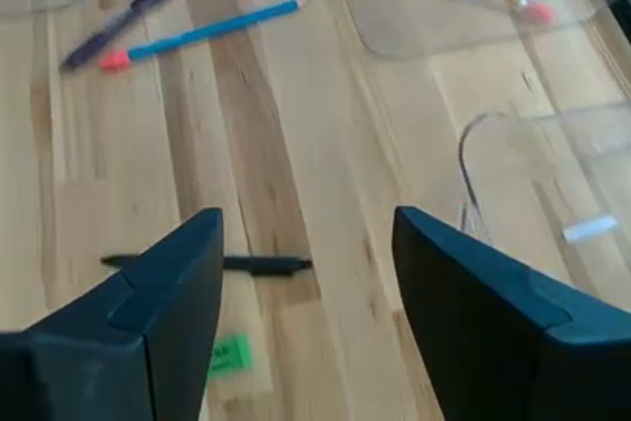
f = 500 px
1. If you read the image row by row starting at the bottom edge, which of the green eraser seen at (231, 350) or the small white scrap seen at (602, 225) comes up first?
the green eraser
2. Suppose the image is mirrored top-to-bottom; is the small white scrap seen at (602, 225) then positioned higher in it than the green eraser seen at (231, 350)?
no
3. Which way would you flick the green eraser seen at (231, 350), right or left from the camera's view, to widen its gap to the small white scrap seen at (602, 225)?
left
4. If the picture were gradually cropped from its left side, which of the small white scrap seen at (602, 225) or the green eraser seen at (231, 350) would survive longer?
the small white scrap
